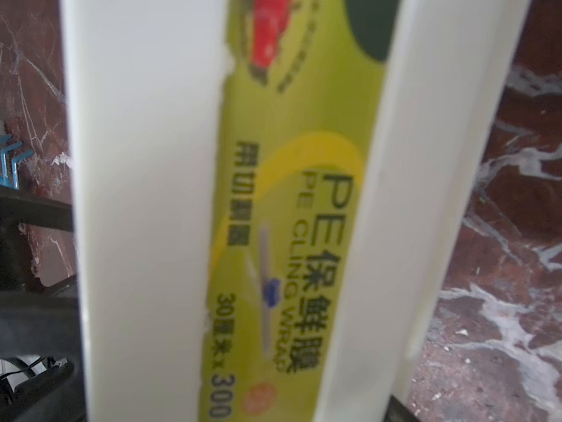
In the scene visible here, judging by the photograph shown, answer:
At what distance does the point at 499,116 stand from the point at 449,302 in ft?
0.266

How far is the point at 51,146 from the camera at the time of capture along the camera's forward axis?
33.4 cm

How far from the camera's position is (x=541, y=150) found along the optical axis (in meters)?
0.140

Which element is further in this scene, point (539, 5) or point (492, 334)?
point (492, 334)

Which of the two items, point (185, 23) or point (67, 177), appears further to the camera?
point (67, 177)

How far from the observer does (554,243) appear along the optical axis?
0.463 feet

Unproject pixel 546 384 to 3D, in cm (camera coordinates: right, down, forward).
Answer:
(11.6, 7.2, 14.8)

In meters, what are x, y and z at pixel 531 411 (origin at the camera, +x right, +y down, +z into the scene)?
(0.113, 0.086, 0.152)

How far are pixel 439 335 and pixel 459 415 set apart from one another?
0.040 meters

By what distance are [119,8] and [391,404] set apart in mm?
103

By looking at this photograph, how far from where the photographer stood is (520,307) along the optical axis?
149mm

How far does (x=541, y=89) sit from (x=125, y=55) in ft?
0.514

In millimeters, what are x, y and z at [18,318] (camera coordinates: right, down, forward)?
(-53, 20, 55)

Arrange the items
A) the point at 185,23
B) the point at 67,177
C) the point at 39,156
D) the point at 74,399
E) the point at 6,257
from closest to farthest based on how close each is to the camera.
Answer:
the point at 185,23 → the point at 74,399 → the point at 6,257 → the point at 67,177 → the point at 39,156

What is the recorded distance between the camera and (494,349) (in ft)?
0.510

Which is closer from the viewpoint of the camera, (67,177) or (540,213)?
(540,213)

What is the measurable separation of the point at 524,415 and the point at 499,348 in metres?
0.030

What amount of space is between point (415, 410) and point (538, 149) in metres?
0.134

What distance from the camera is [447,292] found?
6.36 inches

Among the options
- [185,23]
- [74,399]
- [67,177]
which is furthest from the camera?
[67,177]

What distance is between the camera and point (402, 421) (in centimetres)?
8.1

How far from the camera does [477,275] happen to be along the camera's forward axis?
0.155 metres

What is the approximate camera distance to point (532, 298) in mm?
147
